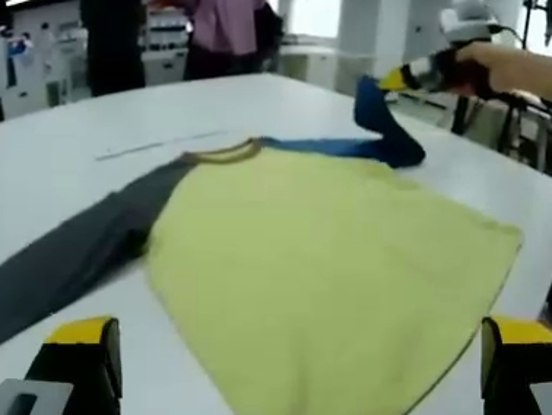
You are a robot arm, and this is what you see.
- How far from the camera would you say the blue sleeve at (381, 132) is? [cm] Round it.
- Approximately 48 centimetres
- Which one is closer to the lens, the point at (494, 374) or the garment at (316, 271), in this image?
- The point at (494, 374)
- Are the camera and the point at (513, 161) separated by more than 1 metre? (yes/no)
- No
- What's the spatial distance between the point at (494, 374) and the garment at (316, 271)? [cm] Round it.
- Approximately 21 centimetres
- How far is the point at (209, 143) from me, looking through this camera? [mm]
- Approximately 526 millimetres
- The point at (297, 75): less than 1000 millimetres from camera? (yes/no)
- No
